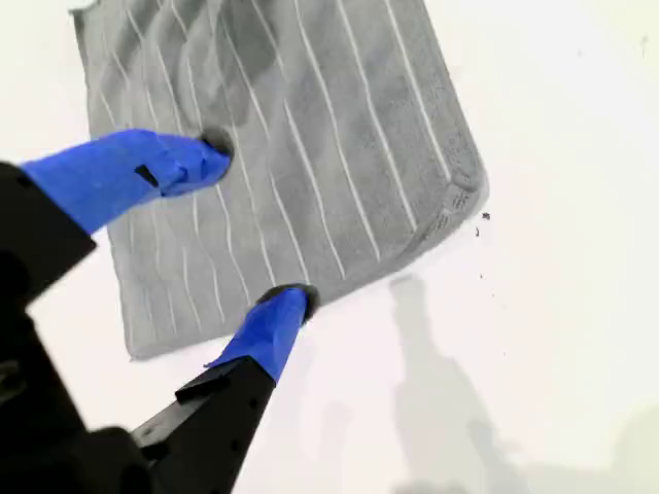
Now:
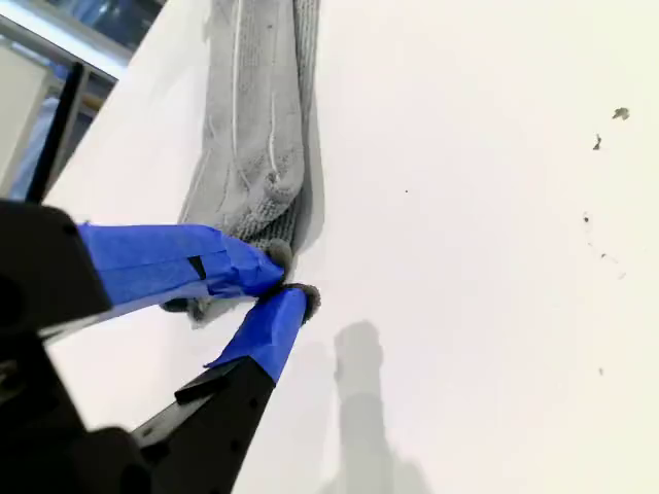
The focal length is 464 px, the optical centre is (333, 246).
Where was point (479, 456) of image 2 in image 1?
[446, 403]
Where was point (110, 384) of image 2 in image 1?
[119, 420]
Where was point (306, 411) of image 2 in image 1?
[328, 402]
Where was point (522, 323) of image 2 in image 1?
[454, 330]
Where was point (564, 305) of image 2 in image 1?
[473, 317]
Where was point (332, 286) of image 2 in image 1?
[320, 318]
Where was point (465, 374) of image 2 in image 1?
[429, 361]
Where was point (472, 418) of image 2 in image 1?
[438, 384]
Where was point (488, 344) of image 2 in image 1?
[437, 343]
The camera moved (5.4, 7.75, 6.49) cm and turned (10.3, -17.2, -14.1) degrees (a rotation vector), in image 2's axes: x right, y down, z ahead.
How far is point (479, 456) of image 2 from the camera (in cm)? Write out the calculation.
In image 1: (446, 403)
Lens distortion: small
With the camera's turn undone = (446, 403) rotated by (-10.3, 17.2, 14.1) degrees = (563, 578)
Shift in y = 578 − 456 = 122 px
Pixels from centre = 578 − 246 = 332 px
Depth = (focal length × move down − pixels from centre × move ahead) / shift = (464 × 7.75 − 332 × 6.49) / 122 = (3596 − 2154.68) / 122 = 1441.32 / 122 = 11.8 cm
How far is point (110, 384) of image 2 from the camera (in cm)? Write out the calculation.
In image 1: (119, 420)
Lens distortion: small
With the camera's turn undone = (119, 420) rotated by (-10.3, 17.2, 14.1) degrees = (217, 458)
Shift in x = 217 − 110 = 107 px
Pixels from centre = 217 − 333 = -116 px
Depth = (focal length × move right − pixels from centre × move ahead) / shift = (464 × 5.4 − (-116) × 6.49) / 107 = (2505.6 − (-752.84)) / 107 = 3258.44 / 107 = 30.5 cm
